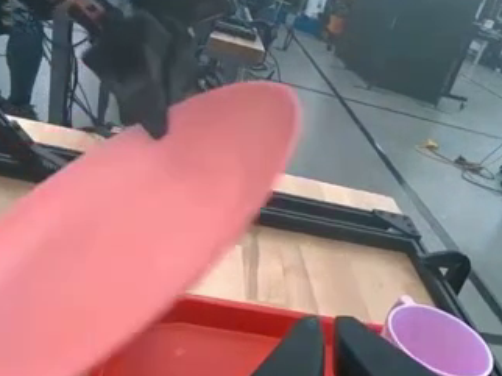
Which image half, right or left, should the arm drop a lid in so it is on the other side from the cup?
left
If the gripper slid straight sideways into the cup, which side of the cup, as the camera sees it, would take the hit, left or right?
left
